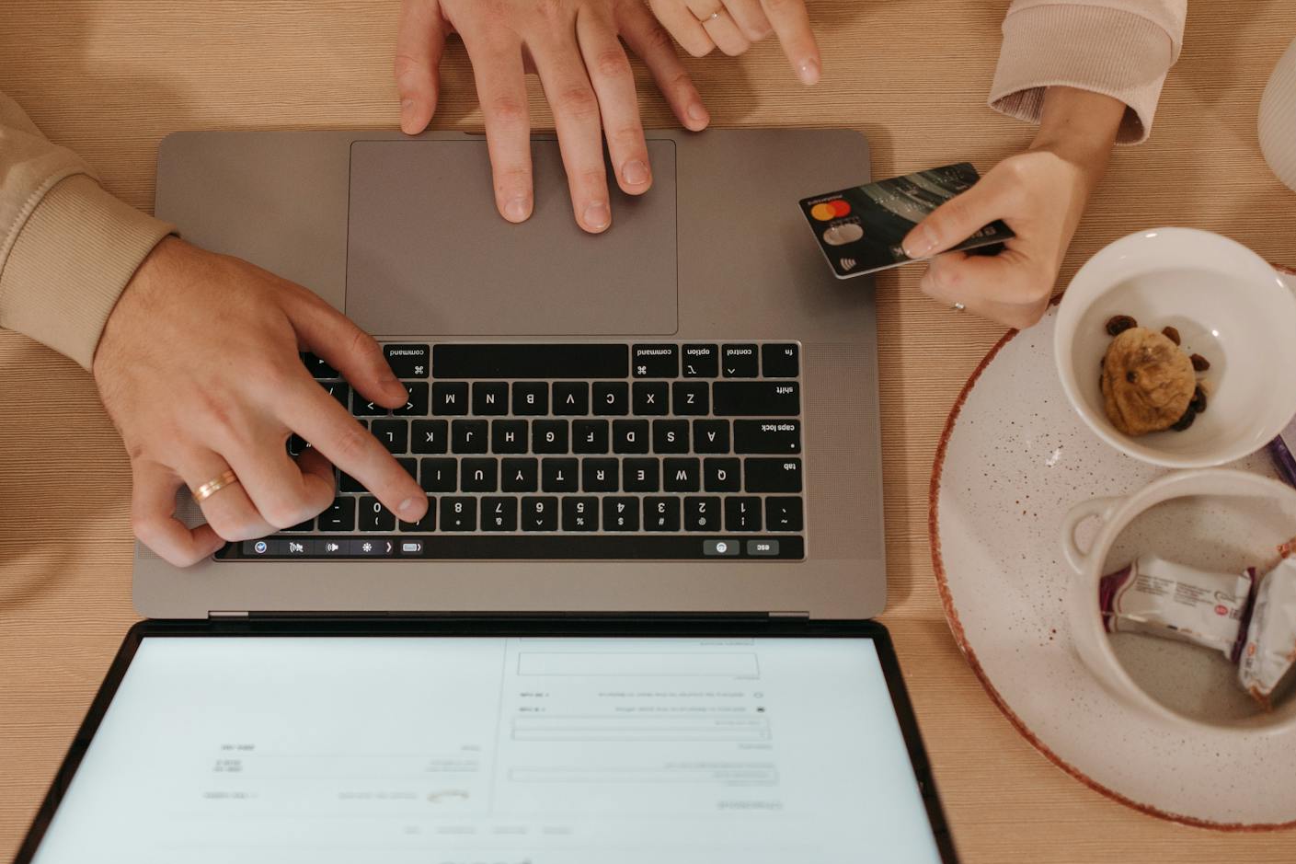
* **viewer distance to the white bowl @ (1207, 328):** 49.0 cm
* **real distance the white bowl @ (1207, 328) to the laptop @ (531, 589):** 31.7 cm
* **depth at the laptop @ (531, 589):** 51.2 cm
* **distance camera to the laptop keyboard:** 52.3 cm
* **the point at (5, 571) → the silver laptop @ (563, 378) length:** 28.2 cm
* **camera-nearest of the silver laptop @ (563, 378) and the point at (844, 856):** The point at (844, 856)
